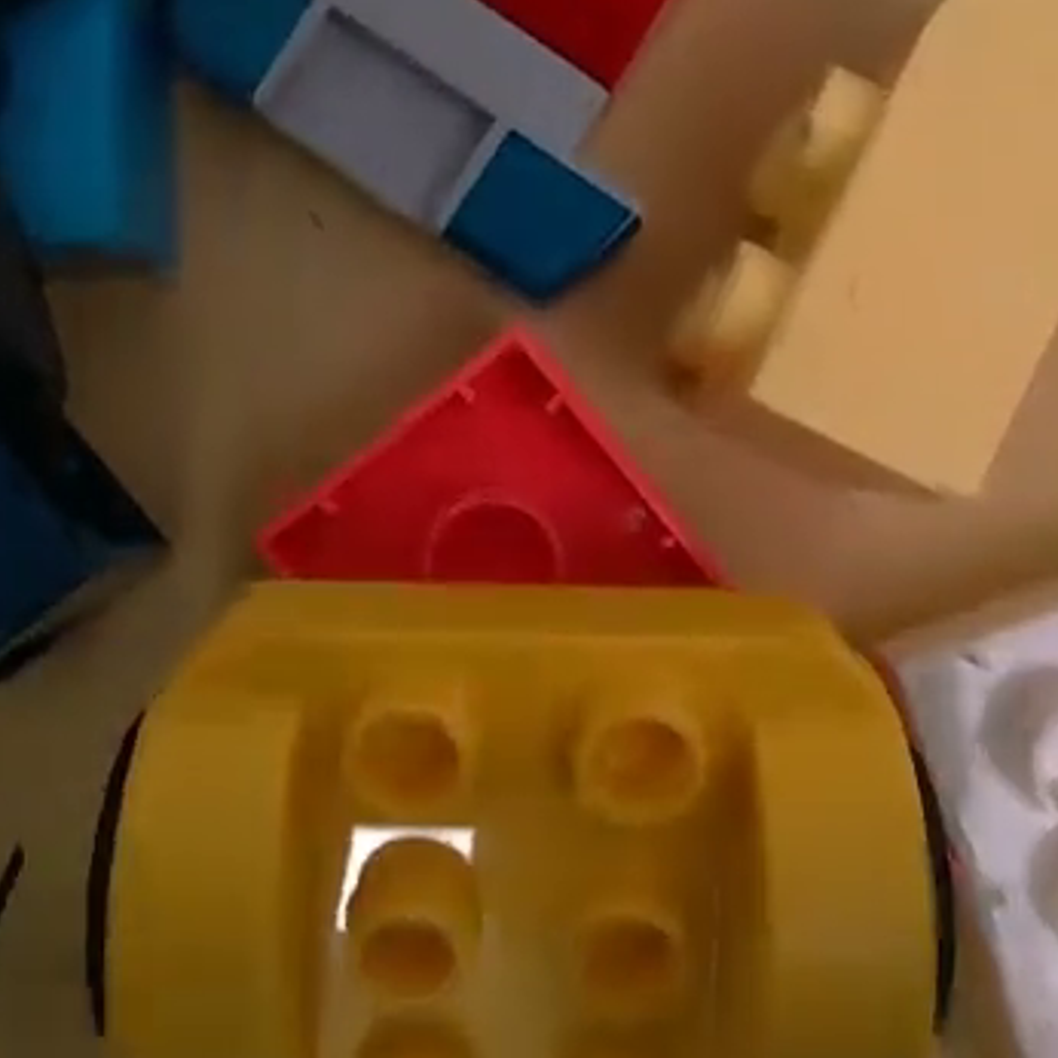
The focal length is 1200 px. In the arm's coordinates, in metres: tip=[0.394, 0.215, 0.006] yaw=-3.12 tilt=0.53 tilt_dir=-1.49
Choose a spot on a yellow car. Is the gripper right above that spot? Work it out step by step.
Yellow car: pixel (512, 692)
Going straight down, the gripper lands at: (527, 845)
Gap right in the picture ~ -0.001 m
Gap up in the picture ~ 0.013 m
Picture right, in the arm's axes = (cos(yaw), sin(yaw)) = (cos(-3.12), sin(-3.12)) = (-1.000, -0.022)
Picture up, in the arm's axes = (-sin(yaw), cos(yaw)) = (0.022, -1.000)
Move = gap right * picture right + gap up * picture up = -0.001 * (-1.000, -0.022) + 0.013 * (0.022, -1.000) = (0.001, -0.013) m
Goal = tip + move = (0.394, 0.215) + (0.001, -0.013) = (0.395, 0.202) m
Length of the move = sqrt(0.001**2 + (-0.013)**2) = 0.013 m
Lined up (within 0.02 m)? 0.013 < 0.02, so yes
